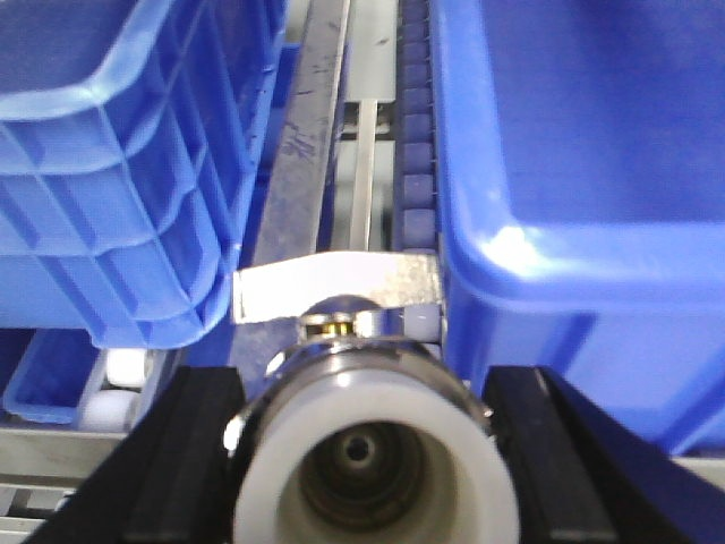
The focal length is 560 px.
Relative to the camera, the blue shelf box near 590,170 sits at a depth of 39.0cm.
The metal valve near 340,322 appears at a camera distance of 12.4cm.
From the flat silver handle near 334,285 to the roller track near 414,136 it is 33.4cm.
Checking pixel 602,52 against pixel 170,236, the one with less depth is pixel 170,236.
